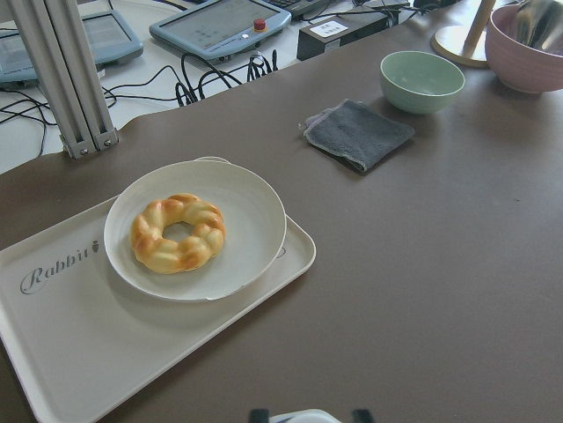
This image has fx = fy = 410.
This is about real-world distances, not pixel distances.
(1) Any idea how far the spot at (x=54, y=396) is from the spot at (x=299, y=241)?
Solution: The vector from the spot at (x=54, y=396) to the spot at (x=299, y=241) has a length of 0.281 metres.
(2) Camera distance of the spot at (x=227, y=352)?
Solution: The depth of the spot at (x=227, y=352) is 0.390 metres.
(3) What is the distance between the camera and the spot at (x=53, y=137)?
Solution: The spot at (x=53, y=137) is at a depth of 0.743 metres.
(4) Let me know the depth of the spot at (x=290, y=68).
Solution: The distance from the camera to the spot at (x=290, y=68) is 0.742 metres.
